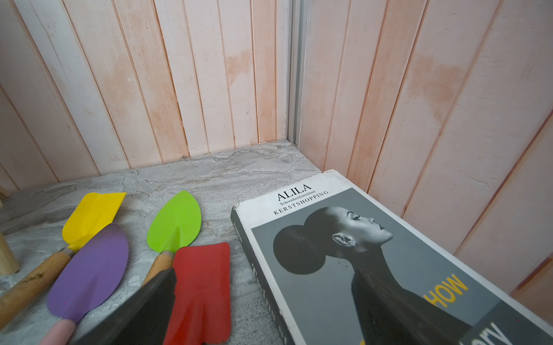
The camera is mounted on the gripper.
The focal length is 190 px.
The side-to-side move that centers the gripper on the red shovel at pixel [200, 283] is 2.8 inches to the left.
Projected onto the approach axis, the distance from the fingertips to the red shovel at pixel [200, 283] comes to 2.8 inches.
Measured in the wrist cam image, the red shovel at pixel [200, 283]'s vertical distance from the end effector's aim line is 4.2 inches down.
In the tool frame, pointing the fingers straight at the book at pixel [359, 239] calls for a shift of 3.9 inches to the right and 2.7 inches down.
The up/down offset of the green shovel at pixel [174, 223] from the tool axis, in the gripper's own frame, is 4.2 inches down.
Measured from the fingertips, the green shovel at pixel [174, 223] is 9.2 inches away.
